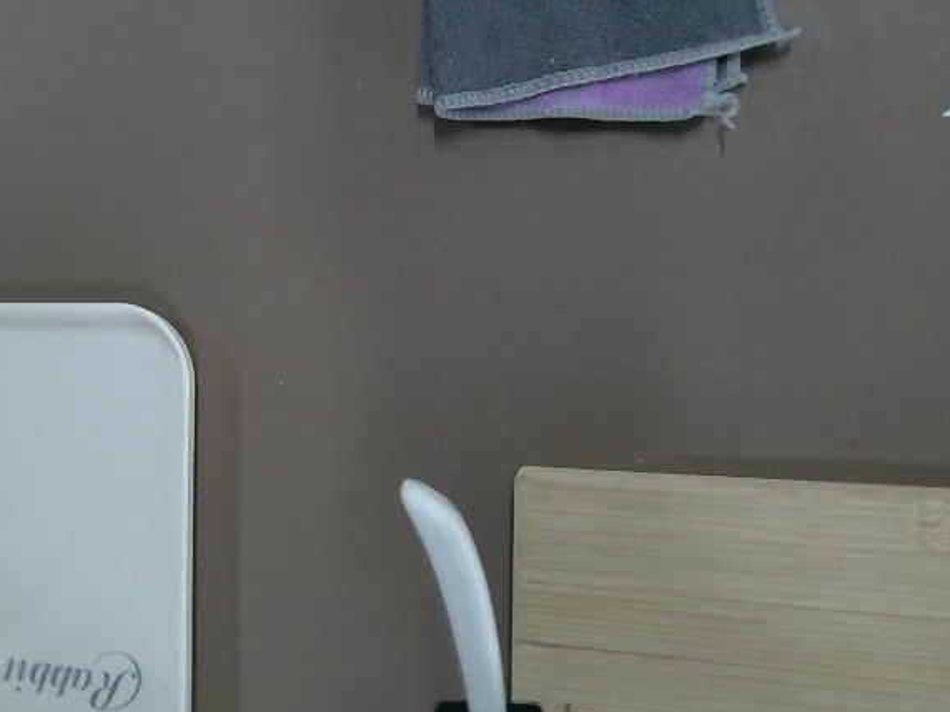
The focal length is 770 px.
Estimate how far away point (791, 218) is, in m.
0.285
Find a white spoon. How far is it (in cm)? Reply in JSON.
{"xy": [455, 596], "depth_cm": 18.6}
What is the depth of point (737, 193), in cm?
28.9
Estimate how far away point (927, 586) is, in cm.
25.8
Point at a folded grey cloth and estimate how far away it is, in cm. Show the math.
Location: (586, 14)
Opposite edges: (423, 21), (799, 32)
Span in pixels = sqrt((799 - 423)**2 + (32 - 21)**2) = 376 px
Physical span ~ 13.9 cm
Depth = focal length * physical span / span in pixels = 770 * 13.9 / 376 = 28.5 cm
